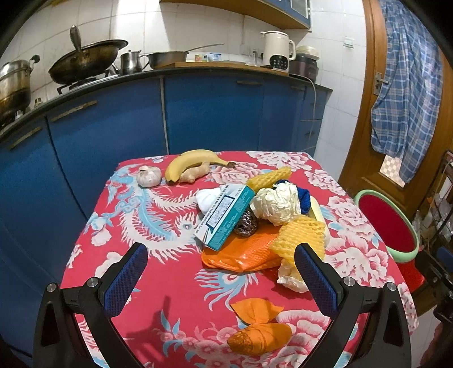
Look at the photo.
Loading items starting from the right side of the image, is the kettle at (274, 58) loaded after or before the banana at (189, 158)?
before

To carry something from the kettle over to the banana, which direction in the camera image does the arm travel, right or left?
left

Would the banana need a longer hook than the kettle to pull it in to the camera?
no

After exchanging the positions of the banana and the kettle, would the camera see the kettle as the nearer of the two?
yes

